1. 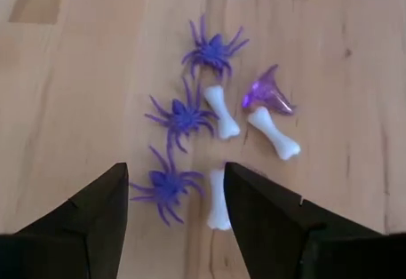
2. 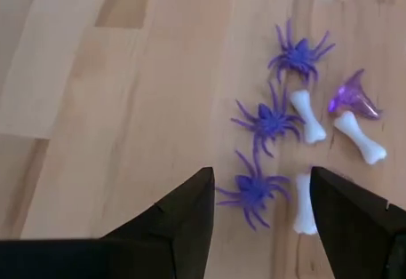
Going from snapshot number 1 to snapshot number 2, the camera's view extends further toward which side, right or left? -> left
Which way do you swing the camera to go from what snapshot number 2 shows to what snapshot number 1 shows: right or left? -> right
